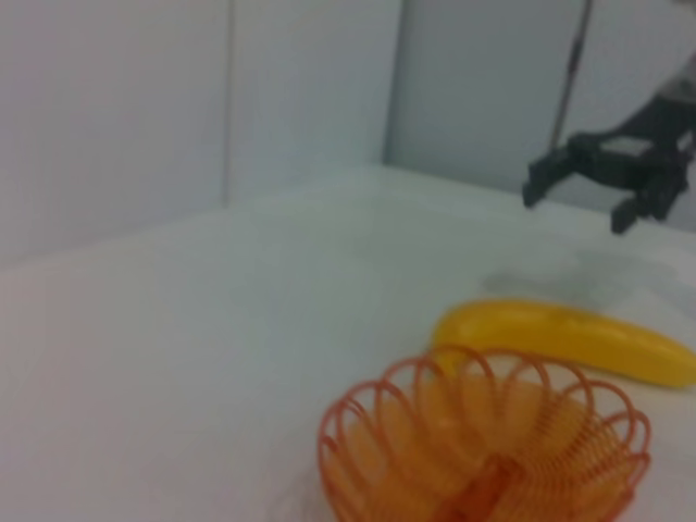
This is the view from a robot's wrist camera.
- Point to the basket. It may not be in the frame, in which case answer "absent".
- [484, 457]
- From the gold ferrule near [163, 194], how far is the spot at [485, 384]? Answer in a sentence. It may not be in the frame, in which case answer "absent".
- absent
